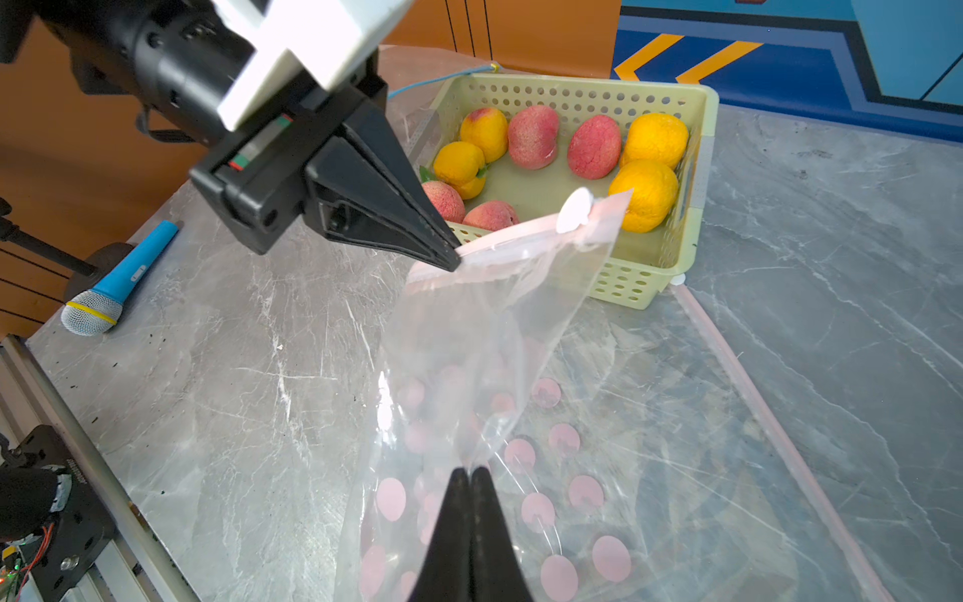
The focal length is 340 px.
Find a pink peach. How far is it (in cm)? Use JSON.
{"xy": [533, 126], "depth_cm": 38.1}
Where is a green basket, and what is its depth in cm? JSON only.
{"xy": [627, 289], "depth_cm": 30.3}
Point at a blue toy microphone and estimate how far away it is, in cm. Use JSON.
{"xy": [92, 312], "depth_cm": 43.8}
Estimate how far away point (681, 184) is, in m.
0.333
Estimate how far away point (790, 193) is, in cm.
35.5
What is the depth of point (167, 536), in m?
0.331
